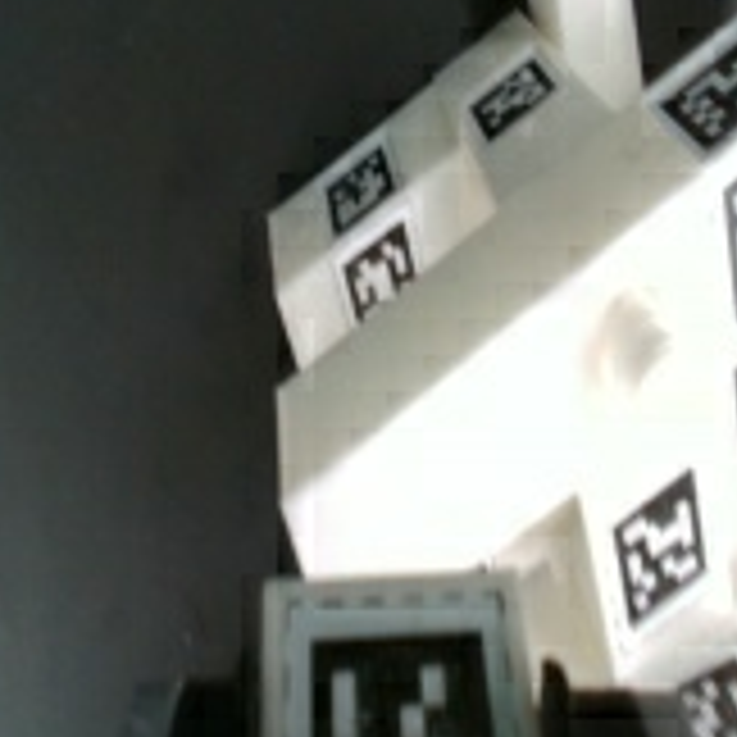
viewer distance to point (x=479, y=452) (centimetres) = 15.7
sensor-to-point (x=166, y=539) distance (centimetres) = 27.0
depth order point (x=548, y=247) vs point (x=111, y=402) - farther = point (x=111, y=402)
